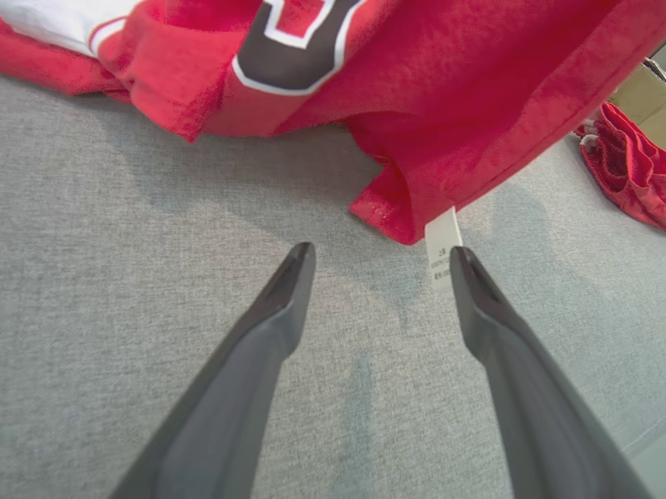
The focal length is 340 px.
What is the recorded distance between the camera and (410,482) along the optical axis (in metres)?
0.144

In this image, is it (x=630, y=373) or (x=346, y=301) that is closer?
(x=346, y=301)

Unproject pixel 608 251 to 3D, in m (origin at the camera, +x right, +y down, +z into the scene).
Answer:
(0.268, 0.002, 0.299)

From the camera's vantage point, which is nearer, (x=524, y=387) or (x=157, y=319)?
(x=524, y=387)

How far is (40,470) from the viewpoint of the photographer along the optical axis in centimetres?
10.7

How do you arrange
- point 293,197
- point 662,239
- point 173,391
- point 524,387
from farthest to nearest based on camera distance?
point 662,239, point 293,197, point 173,391, point 524,387

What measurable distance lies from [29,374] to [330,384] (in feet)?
0.339

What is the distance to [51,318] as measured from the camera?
0.124m

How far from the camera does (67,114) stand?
0.162 meters

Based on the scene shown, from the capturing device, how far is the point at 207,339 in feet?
0.456

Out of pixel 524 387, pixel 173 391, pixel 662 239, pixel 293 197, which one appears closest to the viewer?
pixel 524 387

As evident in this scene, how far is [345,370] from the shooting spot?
0.505 ft

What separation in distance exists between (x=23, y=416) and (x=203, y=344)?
0.055 meters

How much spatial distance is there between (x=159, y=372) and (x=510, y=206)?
0.851ft

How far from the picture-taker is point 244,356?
0.073 m

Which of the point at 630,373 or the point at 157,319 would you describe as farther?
the point at 630,373

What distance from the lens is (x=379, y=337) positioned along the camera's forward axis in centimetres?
16.7

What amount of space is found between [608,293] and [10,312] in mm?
374

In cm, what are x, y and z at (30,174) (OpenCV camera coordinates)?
(-12.1, -3.0, 14.3)

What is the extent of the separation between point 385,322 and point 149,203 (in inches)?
4.79

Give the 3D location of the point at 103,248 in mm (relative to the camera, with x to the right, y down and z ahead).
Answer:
(-89, -1, 141)

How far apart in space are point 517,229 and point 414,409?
16.8cm

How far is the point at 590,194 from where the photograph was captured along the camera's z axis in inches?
13.25
